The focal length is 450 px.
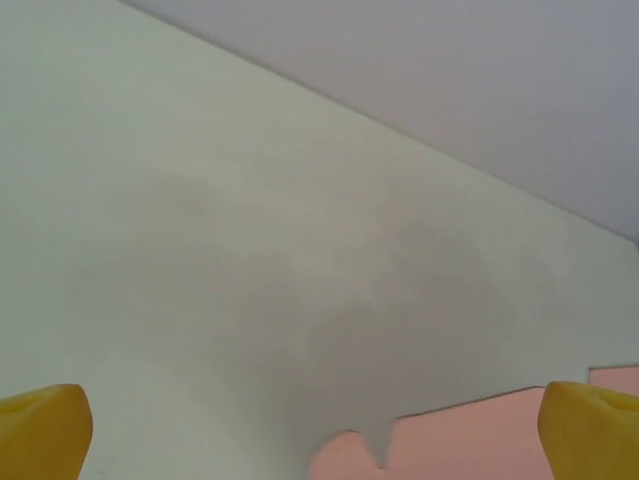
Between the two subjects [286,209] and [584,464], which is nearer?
[584,464]

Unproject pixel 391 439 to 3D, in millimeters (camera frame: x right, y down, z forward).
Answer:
(60, 165, 370)

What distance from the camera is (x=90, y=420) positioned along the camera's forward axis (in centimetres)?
9.3

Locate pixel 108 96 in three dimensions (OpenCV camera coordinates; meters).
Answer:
(-0.197, -0.134, 0.412)

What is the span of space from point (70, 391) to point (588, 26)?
580 mm

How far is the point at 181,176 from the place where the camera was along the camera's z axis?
0.406 meters

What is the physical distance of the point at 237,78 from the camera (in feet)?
1.690

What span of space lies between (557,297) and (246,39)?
52.1 cm

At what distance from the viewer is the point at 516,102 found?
1.864 ft

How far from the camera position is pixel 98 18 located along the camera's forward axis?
0.456 m

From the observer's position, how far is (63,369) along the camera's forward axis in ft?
0.920

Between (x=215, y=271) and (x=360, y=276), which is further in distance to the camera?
(x=360, y=276)

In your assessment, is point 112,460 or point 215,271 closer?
point 112,460

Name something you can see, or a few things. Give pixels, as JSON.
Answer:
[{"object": "sheet", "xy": [499, 455]}]

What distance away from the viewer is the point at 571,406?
0.084 metres

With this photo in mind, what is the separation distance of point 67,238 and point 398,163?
403mm

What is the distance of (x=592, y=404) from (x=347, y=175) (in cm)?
45.7

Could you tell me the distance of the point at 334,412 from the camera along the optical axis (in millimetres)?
359
